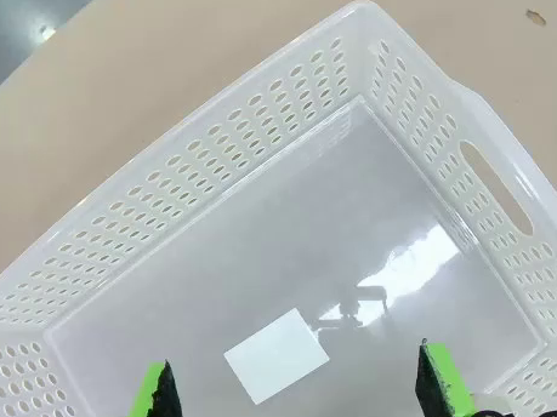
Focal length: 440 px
The real-world width of the white sticker is close to 3.4 cm.
Straight-line distance, the white lattice basket at (319, 209) to the white sticker at (282, 352): 8.3 cm.
The distance from the camera to the white lattice basket is 24.6 cm.
